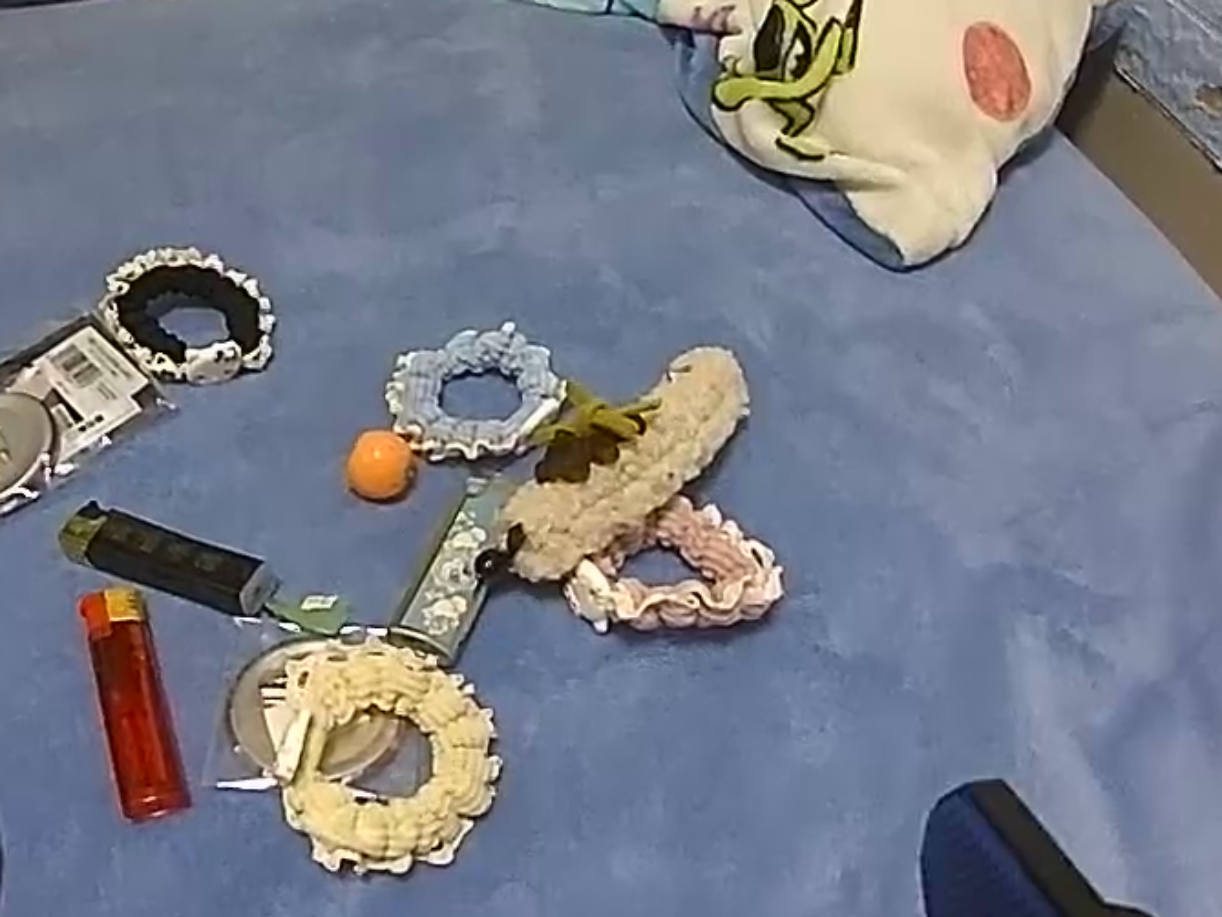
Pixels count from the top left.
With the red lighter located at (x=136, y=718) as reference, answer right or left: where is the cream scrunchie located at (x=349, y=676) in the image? right
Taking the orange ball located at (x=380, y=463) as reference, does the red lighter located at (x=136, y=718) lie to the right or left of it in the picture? left
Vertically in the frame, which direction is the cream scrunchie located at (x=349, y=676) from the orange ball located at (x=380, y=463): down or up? down
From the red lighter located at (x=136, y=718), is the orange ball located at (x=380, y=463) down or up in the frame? up
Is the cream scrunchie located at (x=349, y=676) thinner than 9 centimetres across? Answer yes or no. yes
